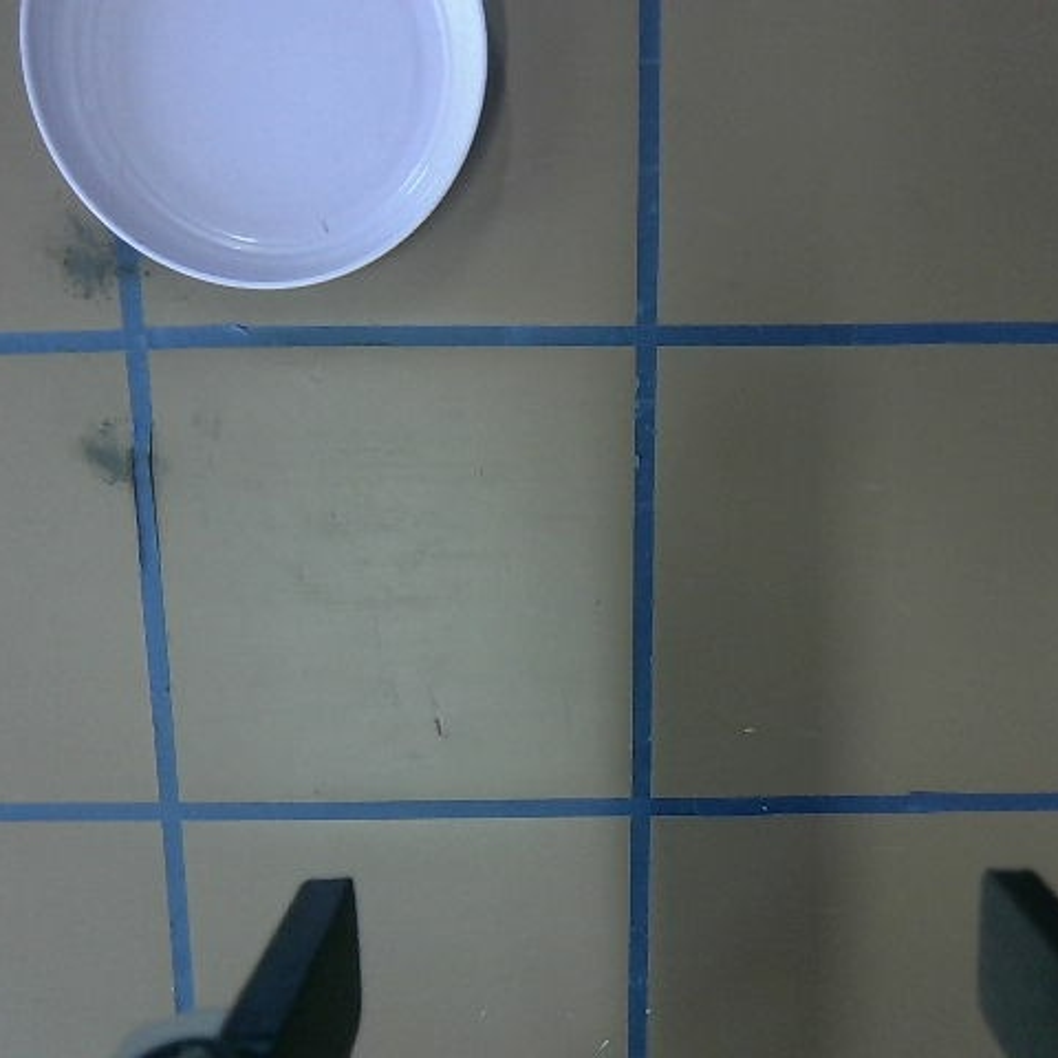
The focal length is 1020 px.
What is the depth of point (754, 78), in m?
0.465
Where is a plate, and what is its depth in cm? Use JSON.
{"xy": [258, 142], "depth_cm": 46.2}
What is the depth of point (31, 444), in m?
0.490
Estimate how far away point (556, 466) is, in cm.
49.6
